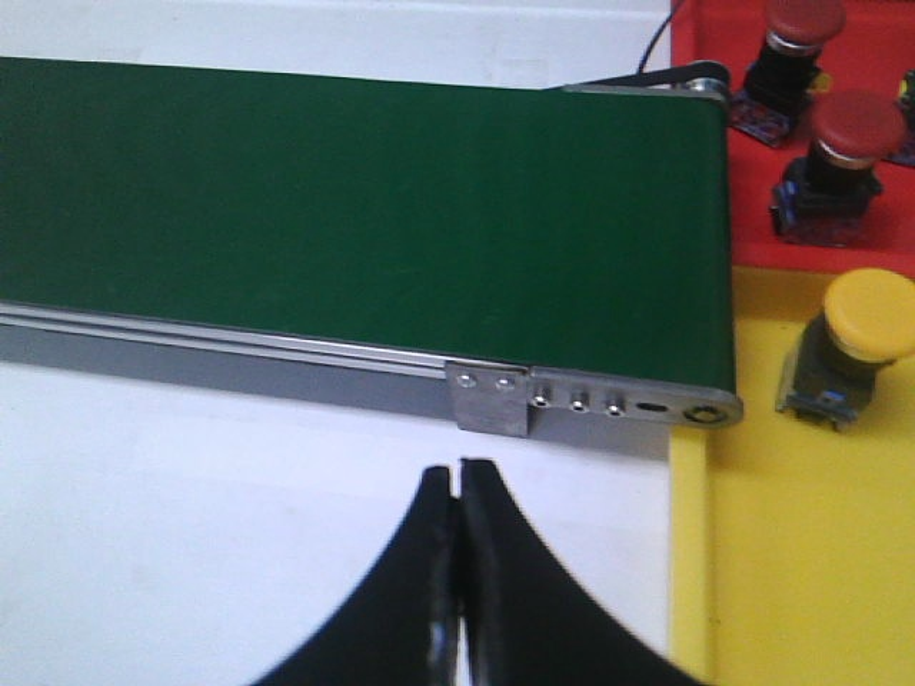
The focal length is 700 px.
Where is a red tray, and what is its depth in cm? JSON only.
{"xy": [872, 53], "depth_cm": 43.4}
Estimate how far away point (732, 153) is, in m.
0.404
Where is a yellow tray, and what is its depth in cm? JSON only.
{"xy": [792, 560], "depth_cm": 29.5}
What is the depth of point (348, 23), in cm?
49.3
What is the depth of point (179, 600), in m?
0.310
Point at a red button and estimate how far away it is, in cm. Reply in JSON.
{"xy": [802, 22], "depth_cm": 34.3}
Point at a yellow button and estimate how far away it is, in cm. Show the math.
Pixel: (868, 303)
Edge pixels: (869, 269), (869, 360)
Size in pixels = 360 - 269 = 91 px
Real size ≈ 3.6 cm
Depth = focal length · real size / size in pixels = 700 · 3.6 / 91 = 27.7 cm
